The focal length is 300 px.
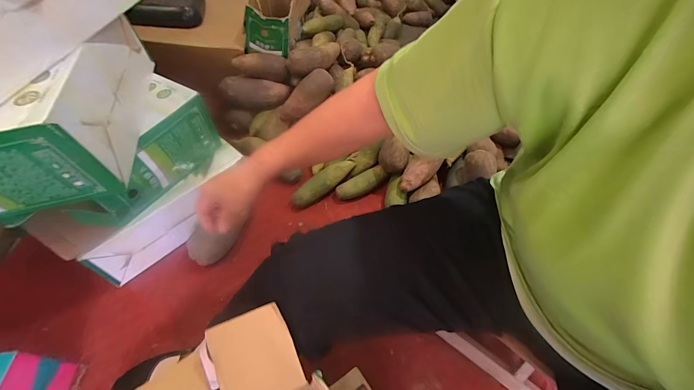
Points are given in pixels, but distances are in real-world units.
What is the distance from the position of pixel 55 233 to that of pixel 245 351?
0.509 metres

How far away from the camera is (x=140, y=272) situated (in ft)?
2.120

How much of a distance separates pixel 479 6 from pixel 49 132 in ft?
1.529

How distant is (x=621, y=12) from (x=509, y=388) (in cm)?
64.5

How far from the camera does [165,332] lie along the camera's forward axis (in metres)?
0.599

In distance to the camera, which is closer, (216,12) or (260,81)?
(260,81)

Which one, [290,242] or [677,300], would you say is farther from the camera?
[290,242]

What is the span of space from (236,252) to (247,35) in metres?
0.619

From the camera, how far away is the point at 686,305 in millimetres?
176

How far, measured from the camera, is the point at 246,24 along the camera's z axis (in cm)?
85.0

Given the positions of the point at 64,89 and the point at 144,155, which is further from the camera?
the point at 144,155

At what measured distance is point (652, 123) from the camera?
150 mm

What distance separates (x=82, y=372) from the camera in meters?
0.546

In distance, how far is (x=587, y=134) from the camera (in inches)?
6.89

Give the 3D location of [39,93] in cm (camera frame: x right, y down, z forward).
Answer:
(-38.3, -12.6, 37.9)

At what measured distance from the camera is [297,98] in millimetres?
833

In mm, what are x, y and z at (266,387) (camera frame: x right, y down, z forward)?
(-65, 155, 245)

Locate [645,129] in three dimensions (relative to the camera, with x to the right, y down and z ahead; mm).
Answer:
(150, -33, 153)

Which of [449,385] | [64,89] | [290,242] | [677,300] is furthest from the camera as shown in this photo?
[449,385]

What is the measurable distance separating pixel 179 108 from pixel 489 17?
1.822 ft

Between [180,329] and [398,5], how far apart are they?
1.461 meters

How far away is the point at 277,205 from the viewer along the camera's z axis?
2.533ft

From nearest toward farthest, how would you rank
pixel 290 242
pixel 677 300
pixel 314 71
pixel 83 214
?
pixel 677 300
pixel 290 242
pixel 83 214
pixel 314 71
